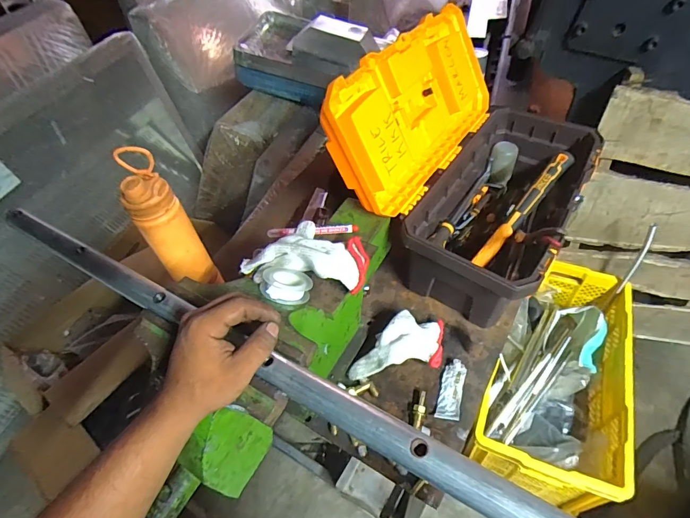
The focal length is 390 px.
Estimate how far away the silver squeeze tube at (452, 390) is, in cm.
59.0
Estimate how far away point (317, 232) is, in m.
0.586
